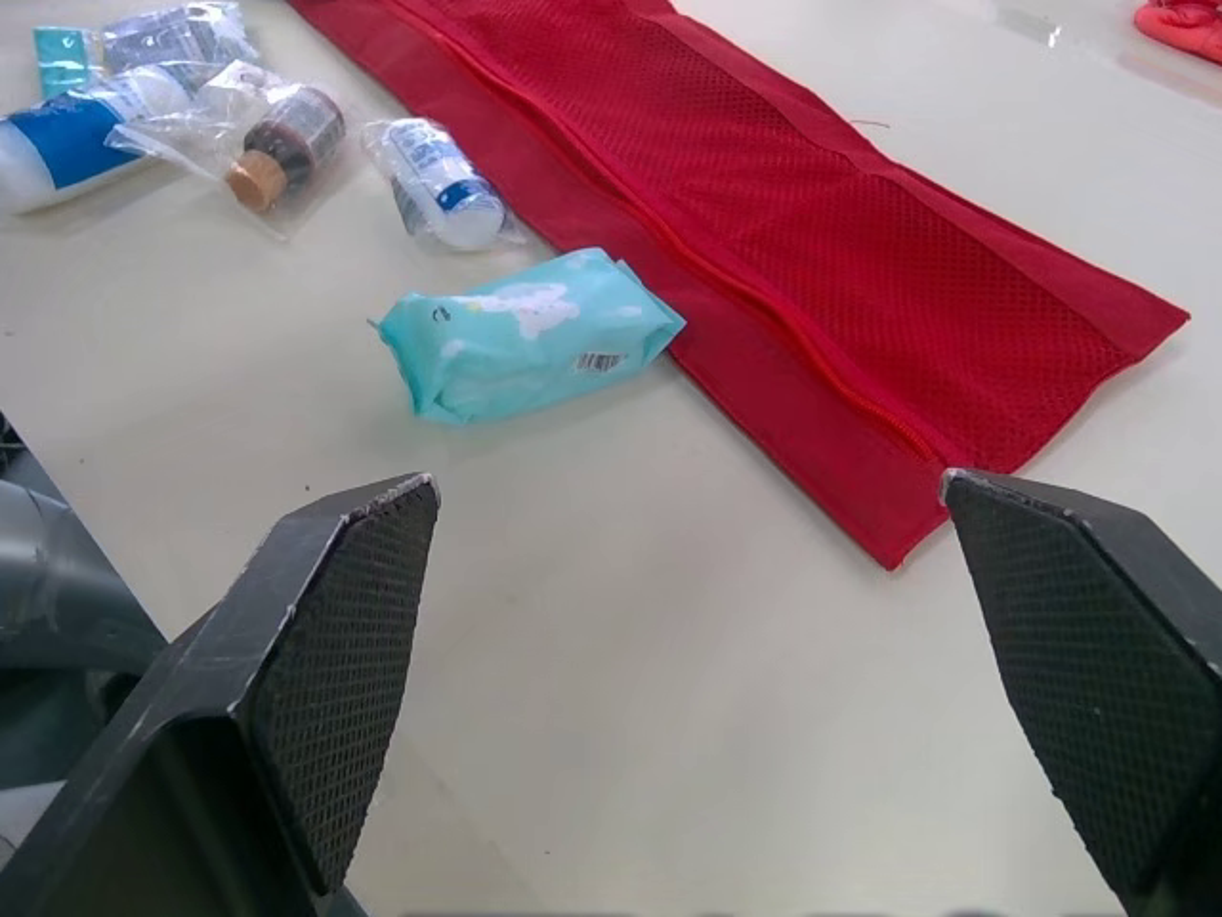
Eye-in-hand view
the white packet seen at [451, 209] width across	1.4 inches.
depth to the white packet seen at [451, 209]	11.4 inches.
